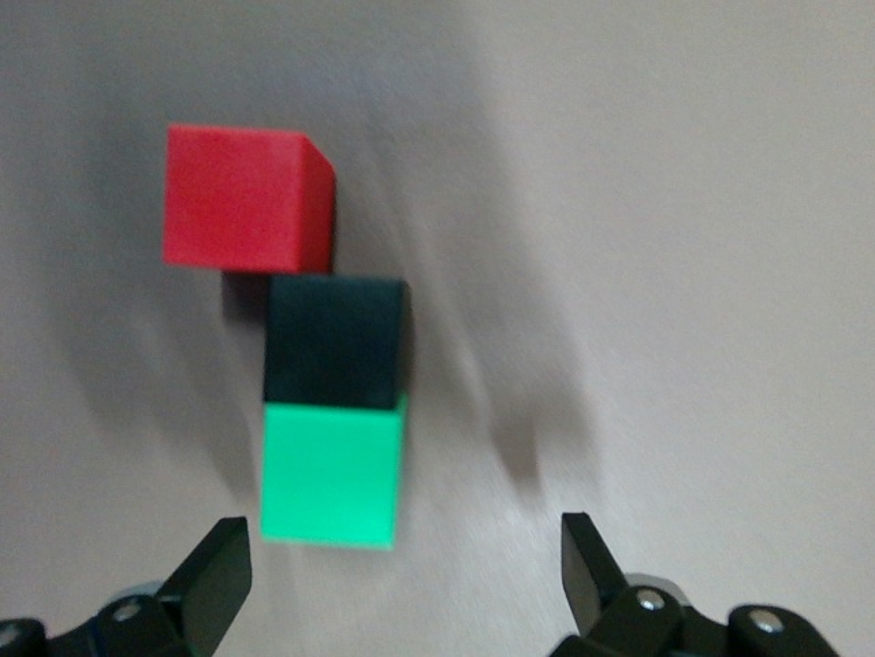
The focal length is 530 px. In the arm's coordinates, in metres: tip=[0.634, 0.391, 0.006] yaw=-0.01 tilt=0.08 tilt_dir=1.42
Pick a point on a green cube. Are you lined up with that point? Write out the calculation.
Green cube: pixel (332, 459)
Where the gripper would land: (407, 511)
Gap right in the image ≈ -0.016 m
Gap up in the image ≈ 0.030 m
Image right, in the arm's axes = (cos(yaw), sin(yaw)) = (cos(-0.01), sin(-0.01)) = (1.000, -0.010)
Image up, in the arm's axes = (-sin(yaw), cos(yaw)) = (0.010, 1.000)
Move = gap right · image right + gap up · image up = -0.016 · (1.000, -0.010) + 0.030 · (0.010, 1.000) = (-0.016, 0.030) m
Target = tip + move = (0.634, 0.391) + (-0.016, 0.030) = (0.618, 0.421) m
Distance to move = √((-0.016)² + 0.030²) = 0.034 m
Lined up (within 0.02 m)? 0.034 ≥ 0.02, so no
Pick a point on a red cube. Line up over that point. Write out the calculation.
Red cube: pixel (250, 192)
Where the gripper would land: (407, 511)
Gap right in the image ≈ -0.034 m
Gap up in the image ≈ 0.094 m
Image right, in the arm's axes = (cos(yaw), sin(yaw)) = (cos(-0.01), sin(-0.01)) = (1.000, -0.010)
Image up, in the arm's axes = (-sin(yaw), cos(yaw)) = (0.010, 1.000)
Move = gap right · image right + gap up · image up = -0.034 · (1.000, -0.010) + 0.094 · (0.010, 1.000) = (-0.033, 0.094) m
Target = tip + move = (0.634, 0.391) + (-0.033, 0.094) = (0.601, 0.485) m
Distance to move = √((-0.033)² + 0.094²) = 0.100 m
Lined up to begin with (within 0.02 m)? 0.100 ≥ 0.02, so no
